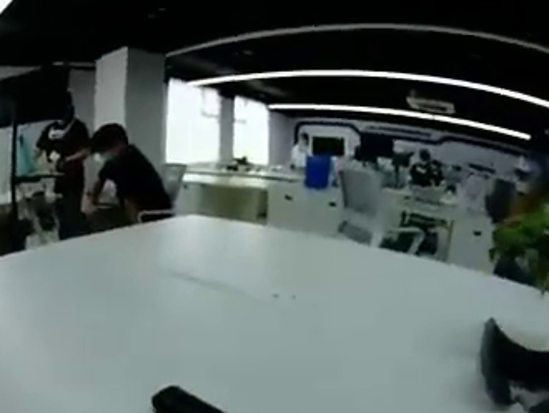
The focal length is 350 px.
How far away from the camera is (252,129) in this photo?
5.997 metres

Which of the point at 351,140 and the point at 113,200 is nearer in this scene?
the point at 113,200

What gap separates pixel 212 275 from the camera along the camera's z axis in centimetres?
70.4

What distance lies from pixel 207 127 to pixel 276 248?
501.3 cm

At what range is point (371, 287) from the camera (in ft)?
2.376

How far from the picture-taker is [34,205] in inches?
76.78

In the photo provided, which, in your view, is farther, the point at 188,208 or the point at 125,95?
the point at 125,95

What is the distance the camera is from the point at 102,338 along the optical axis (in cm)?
40.7

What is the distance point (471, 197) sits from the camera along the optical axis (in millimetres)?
3022

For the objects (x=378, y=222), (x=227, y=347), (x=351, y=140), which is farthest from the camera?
(x=351, y=140)

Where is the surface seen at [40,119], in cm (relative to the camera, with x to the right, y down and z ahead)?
(-126.7, -56.2, 162.6)

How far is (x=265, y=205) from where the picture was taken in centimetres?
326.9

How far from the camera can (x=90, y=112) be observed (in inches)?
164.73

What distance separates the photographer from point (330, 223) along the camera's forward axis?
270.2 centimetres

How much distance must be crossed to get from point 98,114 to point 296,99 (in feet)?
10.912

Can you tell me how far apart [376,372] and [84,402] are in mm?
351

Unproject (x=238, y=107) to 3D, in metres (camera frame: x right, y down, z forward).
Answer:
(-0.553, -1.699, 5.815)

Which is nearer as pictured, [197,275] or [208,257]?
[197,275]

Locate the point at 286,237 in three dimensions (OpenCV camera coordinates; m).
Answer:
(0.040, 0.097, 1.119)

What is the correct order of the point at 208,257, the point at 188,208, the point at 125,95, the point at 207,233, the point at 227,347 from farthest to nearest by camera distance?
the point at 125,95
the point at 188,208
the point at 207,233
the point at 208,257
the point at 227,347

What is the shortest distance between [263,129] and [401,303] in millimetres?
5751

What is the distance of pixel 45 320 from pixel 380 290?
2.079 ft

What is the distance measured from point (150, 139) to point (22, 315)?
392.6 centimetres
